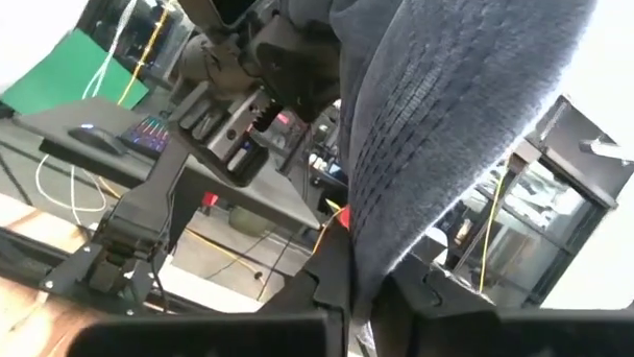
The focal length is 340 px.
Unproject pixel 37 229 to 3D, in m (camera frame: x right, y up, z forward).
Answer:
(-0.465, -0.084, 0.568)

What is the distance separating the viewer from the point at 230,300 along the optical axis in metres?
0.684

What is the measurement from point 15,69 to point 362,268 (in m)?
3.741

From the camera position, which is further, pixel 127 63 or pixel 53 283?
pixel 127 63

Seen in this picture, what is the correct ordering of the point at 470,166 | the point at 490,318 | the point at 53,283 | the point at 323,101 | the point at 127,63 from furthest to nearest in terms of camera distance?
the point at 127,63
the point at 53,283
the point at 323,101
the point at 470,166
the point at 490,318

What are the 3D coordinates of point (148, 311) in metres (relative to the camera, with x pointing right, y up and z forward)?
(-0.257, -0.203, 0.517)

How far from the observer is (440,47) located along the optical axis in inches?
3.06

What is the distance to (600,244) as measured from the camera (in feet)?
13.783

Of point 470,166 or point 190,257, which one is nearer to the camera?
point 470,166

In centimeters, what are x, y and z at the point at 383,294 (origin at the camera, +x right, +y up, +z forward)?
(1.5, -2.6, 7.6)

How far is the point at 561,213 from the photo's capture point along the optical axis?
438.7 cm

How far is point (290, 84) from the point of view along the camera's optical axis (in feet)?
0.645

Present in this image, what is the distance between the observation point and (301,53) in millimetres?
187

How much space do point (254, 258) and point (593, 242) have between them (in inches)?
172.19

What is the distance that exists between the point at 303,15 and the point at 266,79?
0.040m

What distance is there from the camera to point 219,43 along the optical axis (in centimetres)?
22.2

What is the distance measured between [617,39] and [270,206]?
12.204ft

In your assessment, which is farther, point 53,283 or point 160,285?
point 160,285

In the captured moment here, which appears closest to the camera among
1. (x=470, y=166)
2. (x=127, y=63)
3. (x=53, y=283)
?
(x=470, y=166)

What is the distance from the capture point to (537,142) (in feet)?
13.085

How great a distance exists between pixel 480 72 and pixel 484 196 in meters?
4.614

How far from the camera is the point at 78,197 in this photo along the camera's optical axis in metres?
2.263

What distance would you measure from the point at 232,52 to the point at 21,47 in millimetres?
3535
